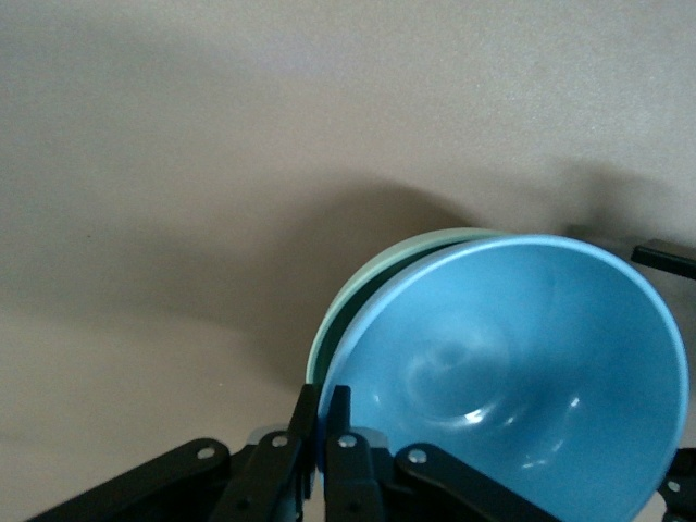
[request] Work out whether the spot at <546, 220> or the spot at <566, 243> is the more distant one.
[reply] The spot at <546, 220>.
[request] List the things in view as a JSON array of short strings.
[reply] ["blue bowl", "pale green bowl", "black gripper", "plain light surface"]
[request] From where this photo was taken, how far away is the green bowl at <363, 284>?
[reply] 6.6 in.
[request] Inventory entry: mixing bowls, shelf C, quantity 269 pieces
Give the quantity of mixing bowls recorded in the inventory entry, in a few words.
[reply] 269 pieces
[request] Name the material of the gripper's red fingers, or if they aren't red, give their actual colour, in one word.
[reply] Black
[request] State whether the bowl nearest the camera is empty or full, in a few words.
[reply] It is empty
